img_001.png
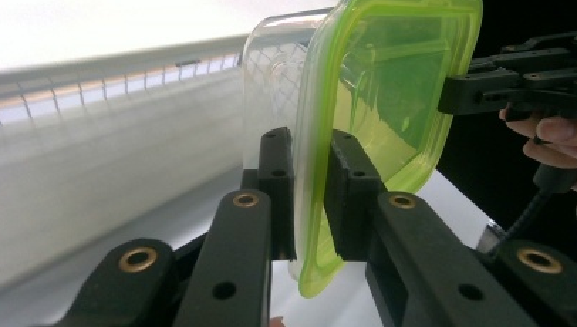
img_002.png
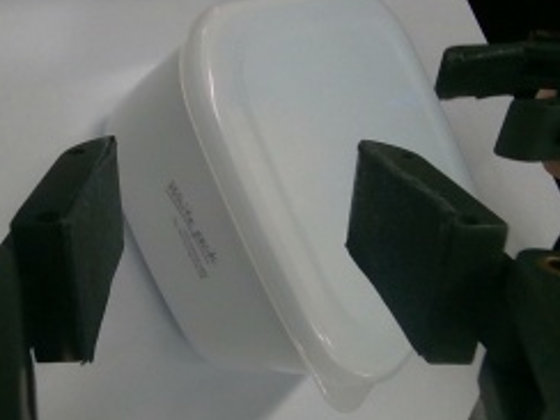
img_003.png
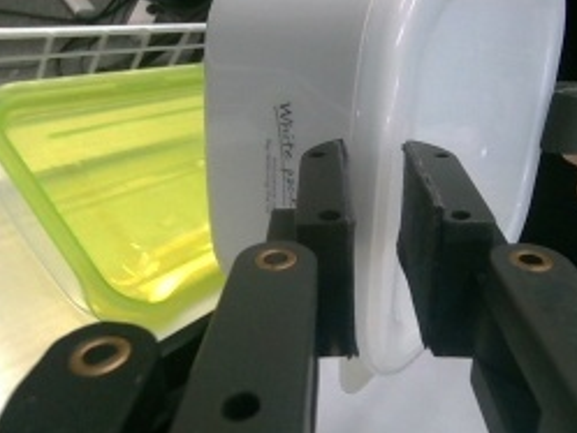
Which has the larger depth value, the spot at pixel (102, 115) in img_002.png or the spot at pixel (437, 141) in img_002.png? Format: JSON {"result": "spot at pixel (437, 141) in img_002.png"}
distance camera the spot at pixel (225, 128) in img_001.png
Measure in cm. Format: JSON {"result_cm": 41.5}
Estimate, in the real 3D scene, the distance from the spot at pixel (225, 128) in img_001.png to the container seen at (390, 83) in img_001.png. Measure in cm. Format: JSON {"result_cm": 27.4}
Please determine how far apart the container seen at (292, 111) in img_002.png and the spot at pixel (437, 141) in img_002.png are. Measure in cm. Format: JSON {"result_cm": 8.3}
